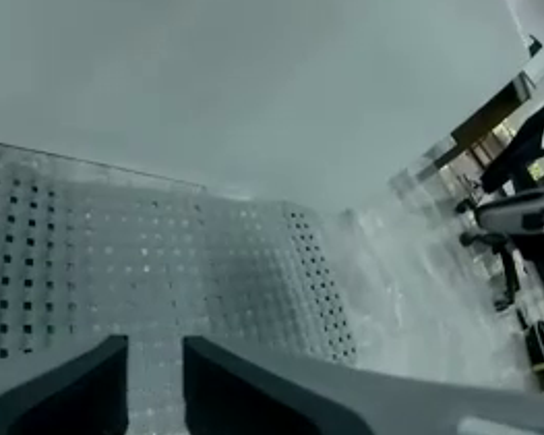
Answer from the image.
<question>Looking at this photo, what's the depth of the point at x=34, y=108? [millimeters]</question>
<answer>318</answer>
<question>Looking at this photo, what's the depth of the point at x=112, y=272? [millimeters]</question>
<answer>382</answer>
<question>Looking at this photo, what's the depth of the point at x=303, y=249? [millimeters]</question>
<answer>689</answer>
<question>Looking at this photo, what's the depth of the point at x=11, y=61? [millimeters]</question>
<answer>251</answer>
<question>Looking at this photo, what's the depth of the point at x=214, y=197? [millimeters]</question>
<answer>588</answer>
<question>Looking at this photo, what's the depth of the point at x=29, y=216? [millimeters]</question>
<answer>328</answer>
